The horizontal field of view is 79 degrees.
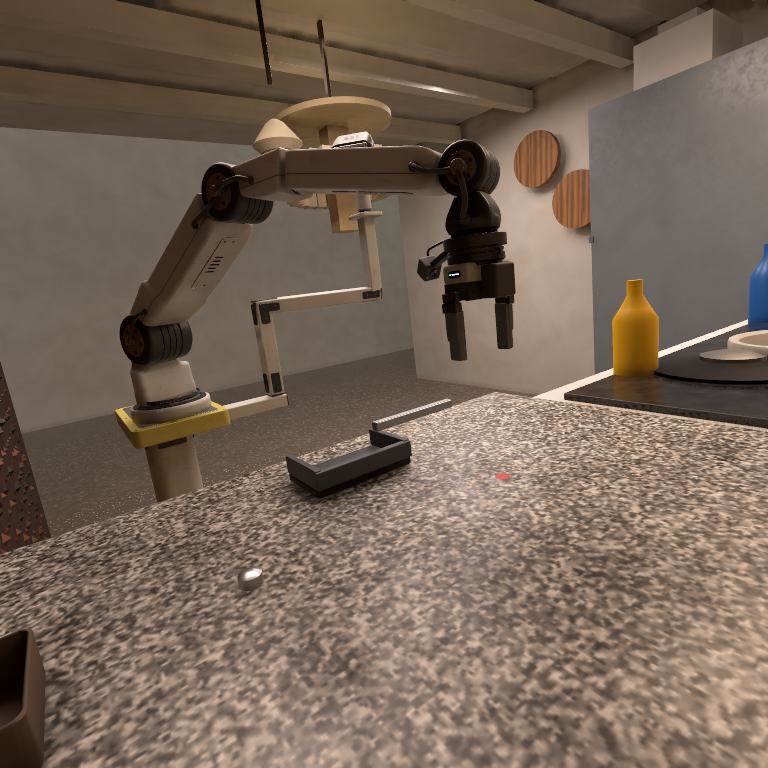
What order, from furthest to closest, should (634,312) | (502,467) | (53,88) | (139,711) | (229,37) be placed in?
(53,88) > (229,37) > (634,312) > (502,467) > (139,711)

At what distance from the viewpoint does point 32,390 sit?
5597 millimetres

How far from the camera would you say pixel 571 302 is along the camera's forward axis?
4044mm

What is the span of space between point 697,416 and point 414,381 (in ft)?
16.737

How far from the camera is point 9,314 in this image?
17.725 ft

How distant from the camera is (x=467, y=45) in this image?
3.020 metres

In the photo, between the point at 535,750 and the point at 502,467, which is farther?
the point at 502,467

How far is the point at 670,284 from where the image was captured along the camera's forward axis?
104.21 inches

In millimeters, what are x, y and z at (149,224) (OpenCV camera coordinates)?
(-3103, -2110, 6142)

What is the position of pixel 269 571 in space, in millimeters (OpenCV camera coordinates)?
(-108, 178, 440)

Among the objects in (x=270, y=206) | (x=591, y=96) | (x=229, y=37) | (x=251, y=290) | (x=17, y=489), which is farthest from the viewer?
(x=251, y=290)

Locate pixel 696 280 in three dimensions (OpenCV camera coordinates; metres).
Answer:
(1.708, -0.566, 2.538)

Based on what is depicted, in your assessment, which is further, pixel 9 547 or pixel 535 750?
pixel 9 547

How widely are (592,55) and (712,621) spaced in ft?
12.352

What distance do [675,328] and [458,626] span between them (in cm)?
288.7

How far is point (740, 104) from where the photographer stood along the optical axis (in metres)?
2.231

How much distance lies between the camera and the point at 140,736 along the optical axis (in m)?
0.283

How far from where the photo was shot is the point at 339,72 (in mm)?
2874

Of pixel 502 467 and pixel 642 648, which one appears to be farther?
pixel 502 467

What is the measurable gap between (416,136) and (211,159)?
3608mm

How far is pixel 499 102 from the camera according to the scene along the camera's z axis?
3691 mm

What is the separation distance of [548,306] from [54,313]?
18.665 ft

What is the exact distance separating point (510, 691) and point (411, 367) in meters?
6.603
